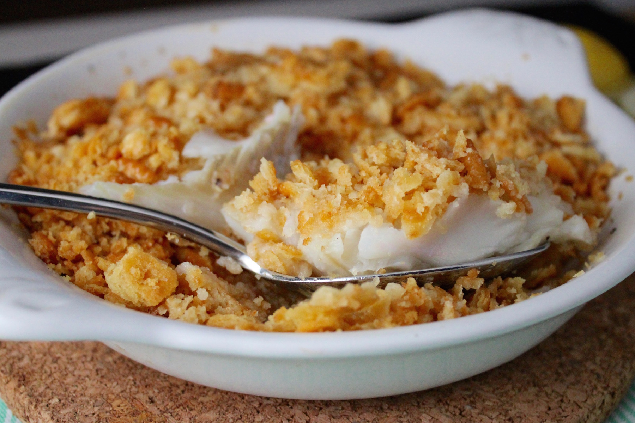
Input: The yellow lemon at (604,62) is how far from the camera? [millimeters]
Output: 408 millimeters
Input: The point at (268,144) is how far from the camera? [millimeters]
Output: 284 millimeters
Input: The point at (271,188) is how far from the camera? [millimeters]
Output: 256 millimeters
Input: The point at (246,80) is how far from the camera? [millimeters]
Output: 314 millimeters
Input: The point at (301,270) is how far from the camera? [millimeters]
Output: 251 millimeters
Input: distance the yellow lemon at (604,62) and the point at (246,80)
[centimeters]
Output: 17.5 centimeters
